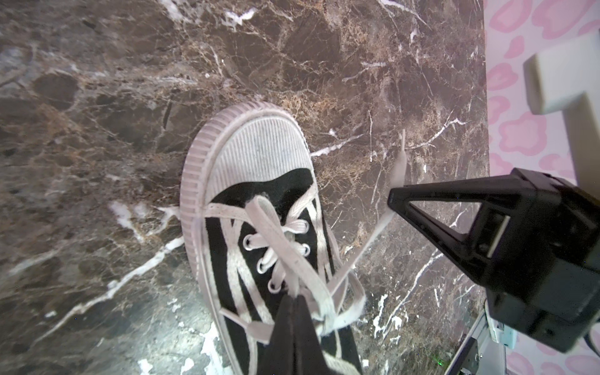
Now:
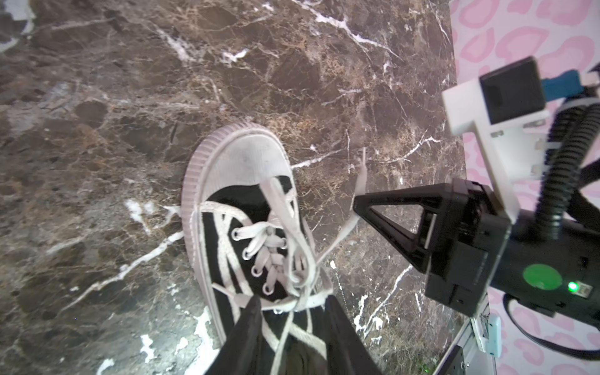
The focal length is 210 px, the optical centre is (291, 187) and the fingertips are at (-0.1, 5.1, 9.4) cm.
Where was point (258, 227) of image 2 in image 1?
[275, 233]
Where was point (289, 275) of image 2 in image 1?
[313, 291]
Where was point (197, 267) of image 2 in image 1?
[202, 283]
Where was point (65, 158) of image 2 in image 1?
[25, 150]
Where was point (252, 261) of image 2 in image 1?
[268, 274]
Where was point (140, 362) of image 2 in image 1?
out of view
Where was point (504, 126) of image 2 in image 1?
out of view
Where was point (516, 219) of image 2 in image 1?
out of view
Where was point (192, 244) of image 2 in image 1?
[195, 255]
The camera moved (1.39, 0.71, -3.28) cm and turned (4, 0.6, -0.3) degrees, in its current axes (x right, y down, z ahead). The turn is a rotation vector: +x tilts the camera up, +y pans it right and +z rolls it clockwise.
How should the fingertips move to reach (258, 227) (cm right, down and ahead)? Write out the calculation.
Same point in image 1: (275, 233)
Lens distortion: small
Corrected for the turn = (275, 233) rotated by (-4, -0.6, 0.3) degrees = (272, 249)
Shift in y = 249 - 227 = 22 px
Pixels from centre = 249 - 187 = 62 px
Depth = (focal length · move down - pixels from centre · move ahead) / shift = (210 · 0.71 - 62 · (-3.28)) / 22 = (149.1 - (-203.36)) / 22 = 352.46 / 22 = 16.0 cm
Right of the camera ≈ -2.5 cm
Down from the camera ≈ 2.8 cm
From the fingertips = (right, down, depth) - fingertips = (-2.5, 2.8, 16.0) - (-0.1, 5.1, 9.4) = (-2.4, -2.3, 6.6) cm
Between the fingers? no
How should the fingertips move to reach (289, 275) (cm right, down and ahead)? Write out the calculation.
Same point in image 1: (313, 291)
Lens distortion: small
Corrected for the turn = (313, 291) rotated by (-4, -0.6, 0.3) degrees = (311, 310)
Shift in y = 310 - 275 = 35 px
Pixels from centre = 310 - 187 = 123 px
Depth = (focal length · move down - pixels from centre · move ahead) / shift = (210 · 0.71 - 123 · (-3.28)) / 35 = (149.1 - (-403.44)) / 35 = 552.54 / 35 = 15.8 cm
Right of the camera ≈ -0.1 cm
Down from the camera ≈ 6.2 cm
From the fingertips = (right, down, depth) - fingertips = (-0.1, 6.2, 15.8) - (-0.1, 5.1, 9.4) = (0.0, 1.1, 6.4) cm
Between the fingers? no
